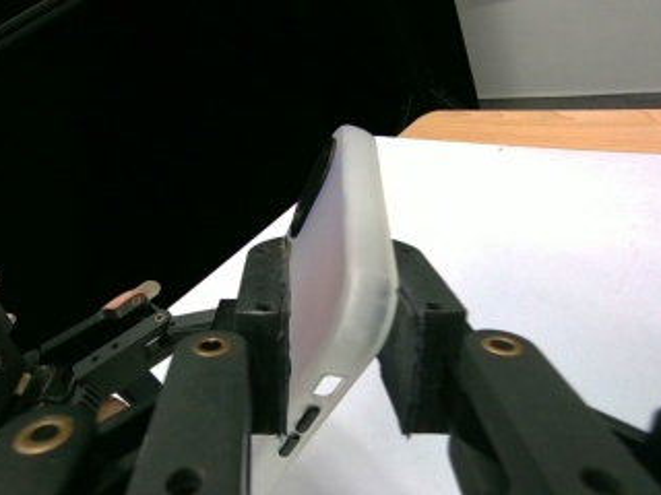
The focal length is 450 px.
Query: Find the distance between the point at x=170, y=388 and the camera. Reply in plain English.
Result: Around 6.2 cm.
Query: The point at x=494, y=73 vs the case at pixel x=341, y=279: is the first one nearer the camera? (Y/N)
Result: N
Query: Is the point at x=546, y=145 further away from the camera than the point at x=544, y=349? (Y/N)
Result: Y
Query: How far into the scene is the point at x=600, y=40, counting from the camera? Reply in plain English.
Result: It's about 134.9 cm away.
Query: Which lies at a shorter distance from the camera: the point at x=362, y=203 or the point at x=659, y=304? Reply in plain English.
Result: The point at x=362, y=203 is in front.
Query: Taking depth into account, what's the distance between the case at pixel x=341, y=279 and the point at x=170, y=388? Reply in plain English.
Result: I get 3.5 cm.
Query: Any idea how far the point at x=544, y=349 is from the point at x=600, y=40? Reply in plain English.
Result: The distance is about 140.9 cm.
